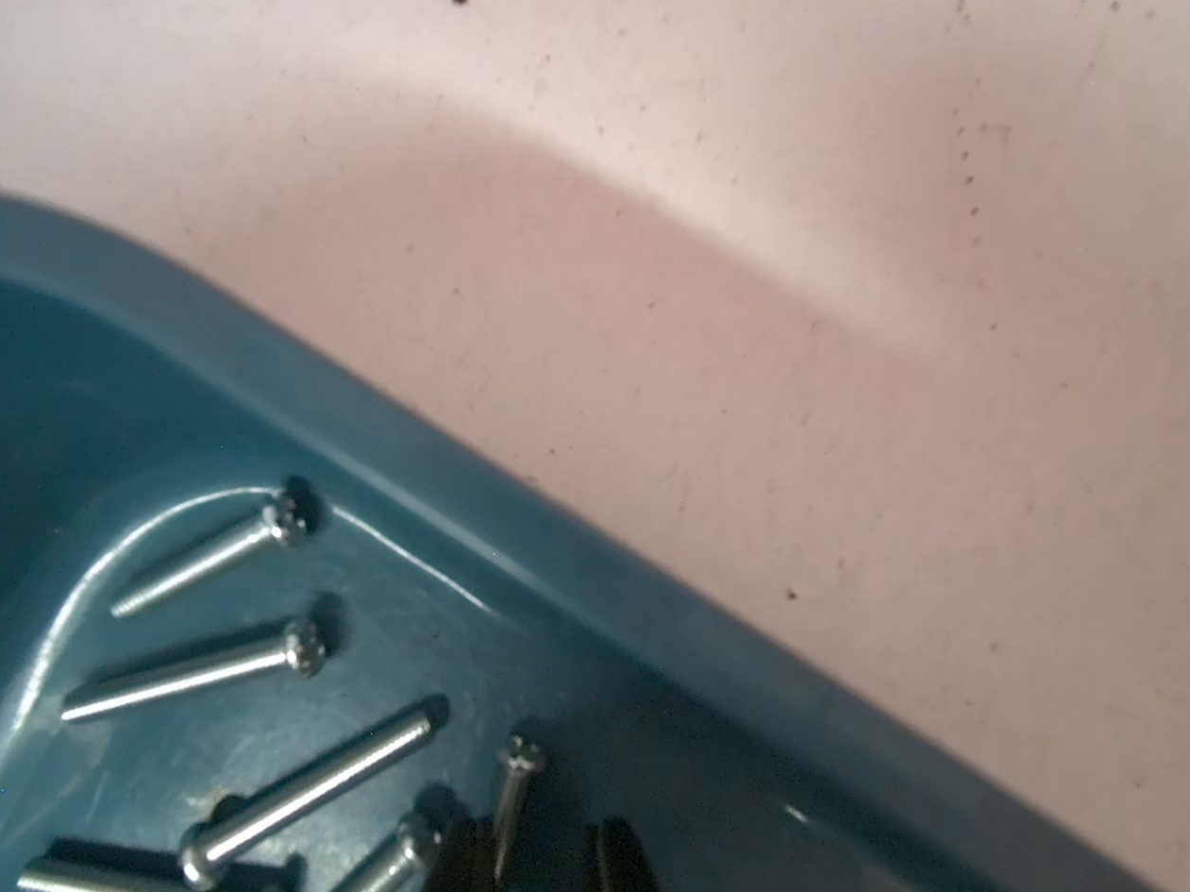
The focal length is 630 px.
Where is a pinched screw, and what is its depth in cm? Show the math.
Position in the image: (295, 648)
Edges: (92, 689), (324, 644)
Size in the image = √((324 - 92)² + (689 - 644)²) = 236 px
Physical size ≈ 3.8 cm
Distance = focal length × physical size / size in the image = 630 × 3.8 / 236 = 10.1 cm
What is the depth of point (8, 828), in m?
0.104
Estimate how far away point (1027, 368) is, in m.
0.109
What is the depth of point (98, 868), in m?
0.104
